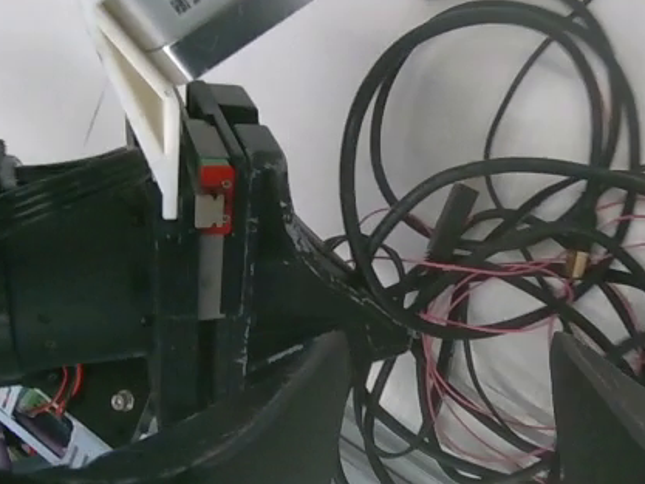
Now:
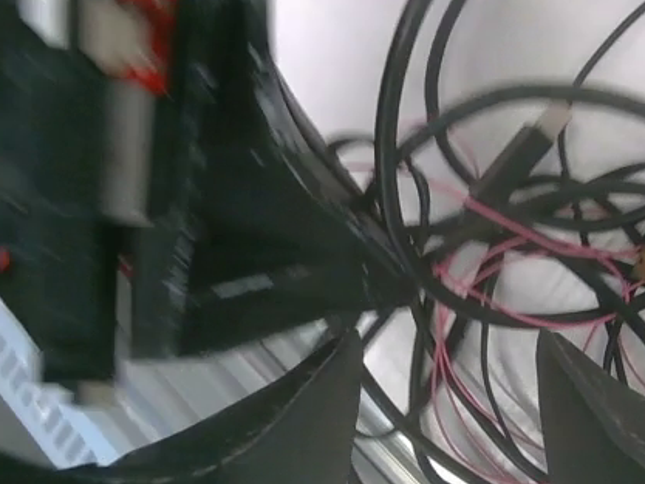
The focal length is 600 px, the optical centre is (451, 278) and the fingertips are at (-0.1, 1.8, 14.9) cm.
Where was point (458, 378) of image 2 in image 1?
[454, 389]
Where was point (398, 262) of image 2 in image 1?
[389, 316]
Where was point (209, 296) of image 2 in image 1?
[262, 363]
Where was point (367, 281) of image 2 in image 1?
[370, 335]
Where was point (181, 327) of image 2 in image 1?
[244, 386]
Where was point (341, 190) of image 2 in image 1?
[340, 273]
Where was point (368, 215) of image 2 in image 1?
[362, 287]
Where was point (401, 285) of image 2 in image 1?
[396, 334]
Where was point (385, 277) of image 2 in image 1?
[383, 330]
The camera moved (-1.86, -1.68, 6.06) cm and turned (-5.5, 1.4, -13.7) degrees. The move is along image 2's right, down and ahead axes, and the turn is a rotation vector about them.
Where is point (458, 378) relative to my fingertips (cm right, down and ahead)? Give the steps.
Same point in image 1: (454, 389)
Lens distortion: small
Corrected for the turn = (454, 389) rotated by (5.5, -1.4, 13.7) degrees = (420, 327)
Shift in y = 327 - 378 = -51 px
Pixels from centre = 327 - 278 = 49 px
Depth = (focal length * move down - pixels from centre * move ahead) / shift = (600 * (-1.68) - 49 * 6.06) / (-51) = (-1008 - 296.94) / (-51) = -1304.94 / (-51) = 25.6 cm
Right of the camera = (x - centre x) * depth / focal length = (458 - 451) * 25.6 / 600 = 0.3 cm
Down from the camera = (y - centre y) * depth / focal length = (378 - 278) * 25.6 / 600 = 4.3 cm
From the fingertips = (right, down, depth) - fingertips = (0.3, 4.3, 25.6) - (-0.1, 1.8, 14.9) = (0.4, 2.5, 10.7) cm
Between the fingers? no
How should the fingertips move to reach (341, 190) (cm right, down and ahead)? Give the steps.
Same point in image 1: (340, 273)
Lens distortion: small
Corrected for the turn = (340, 273) rotated by (5.5, -1.4, 13.7) degrees = (335, 187)
Shift in x = 335 - 341 = -6 px, too small to triangulate
Depth by eye ~ 15.0 cm
Right of the camera = (x - centre x) * depth / focal length = (341 - 451) * 15.0 / 600 = -2.8 cm
Down from the camera = (y - centre y) * depth / focal length = (190 - 278) * 15.0 / 600 = -2.2 cm
From the fingertips = (right, down, depth) - fingertips = (-2.8, -2.2, 15.0) - (-0.1, 1.8, 14.9) = (-2.7, -4.0, 0.1) cm
Between the fingers? no
